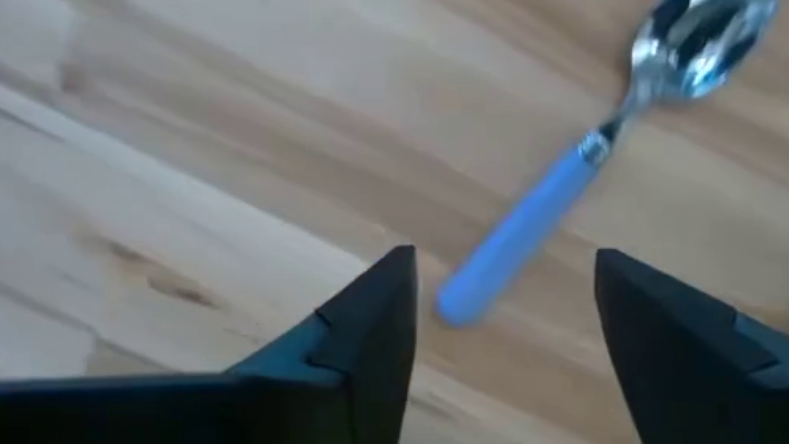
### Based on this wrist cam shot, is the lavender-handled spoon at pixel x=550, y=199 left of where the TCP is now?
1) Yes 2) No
2)

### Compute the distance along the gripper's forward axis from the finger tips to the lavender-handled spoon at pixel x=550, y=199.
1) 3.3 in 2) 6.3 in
1)

